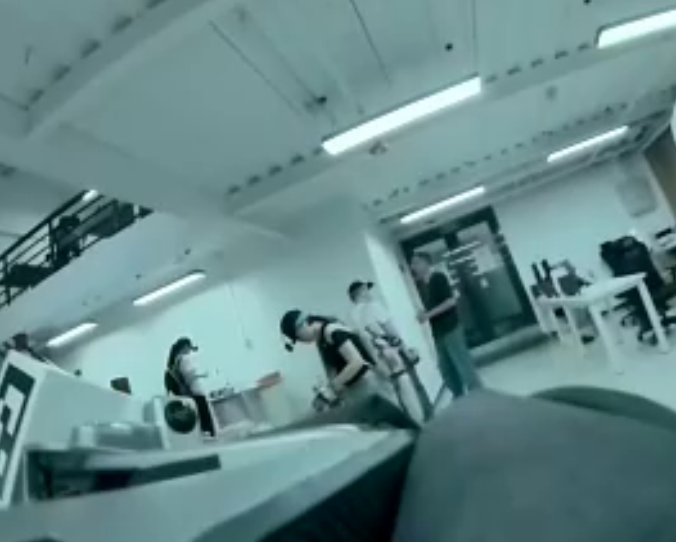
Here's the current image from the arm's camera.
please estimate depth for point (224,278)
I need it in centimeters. 468.2 centimeters.
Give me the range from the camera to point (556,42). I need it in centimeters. 262.8 centimeters.
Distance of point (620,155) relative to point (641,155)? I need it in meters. 0.284 meters.
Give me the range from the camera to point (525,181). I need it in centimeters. 415.4 centimeters.
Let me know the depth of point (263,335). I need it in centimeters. 446.5 centimeters.
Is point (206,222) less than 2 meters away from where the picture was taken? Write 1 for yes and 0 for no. 0
